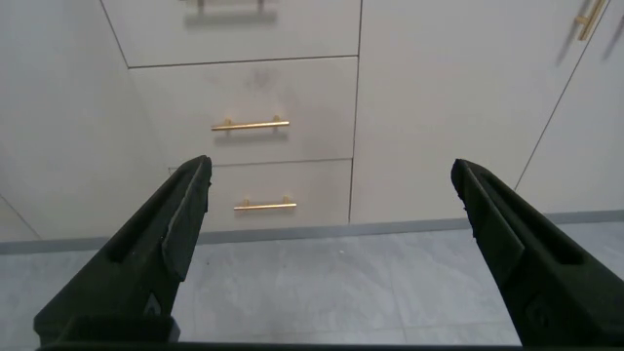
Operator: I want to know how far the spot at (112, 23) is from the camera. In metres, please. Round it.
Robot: From where the picture was taken, the spot at (112, 23) is about 0.52m away.
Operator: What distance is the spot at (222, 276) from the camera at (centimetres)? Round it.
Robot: The distance between the lens and the spot at (222, 276) is 87cm.
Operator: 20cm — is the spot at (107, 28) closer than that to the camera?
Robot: No
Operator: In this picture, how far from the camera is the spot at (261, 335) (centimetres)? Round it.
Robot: In camera coordinates, the spot at (261, 335) has a depth of 76cm.
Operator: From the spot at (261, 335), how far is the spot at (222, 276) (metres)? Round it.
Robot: The straight-line distance between the spot at (261, 335) and the spot at (222, 276) is 0.20m.
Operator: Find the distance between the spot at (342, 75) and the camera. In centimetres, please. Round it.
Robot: The spot at (342, 75) lies at roughly 61cm from the camera.
